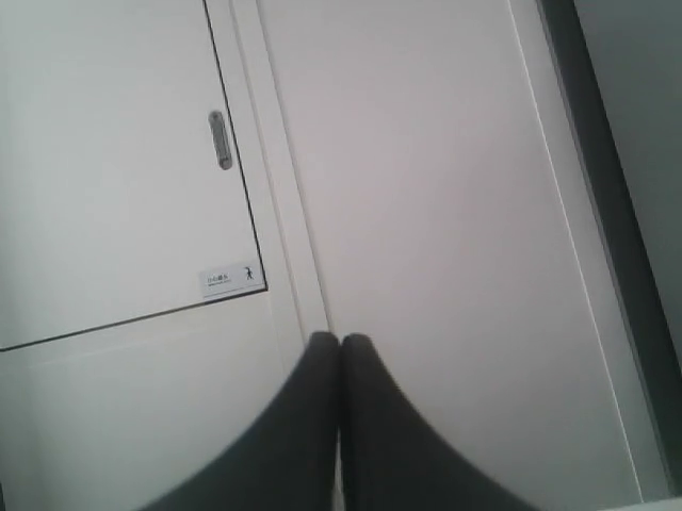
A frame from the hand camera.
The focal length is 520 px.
The range from the camera to the spot at column 551, row 493 is 1.05 m.
The distance from the spot at column 139, row 318 to the spot at column 123, row 306 is 0.05 m.
Measured from the camera, the spot at column 373, row 425 is 0.08 m away.
The spot at column 355, row 125 has a depth from the camera of 1.25 m.
Between the spot at column 241, row 245 and the spot at column 520, row 438, the one lying at greater depth is the spot at column 241, row 245.
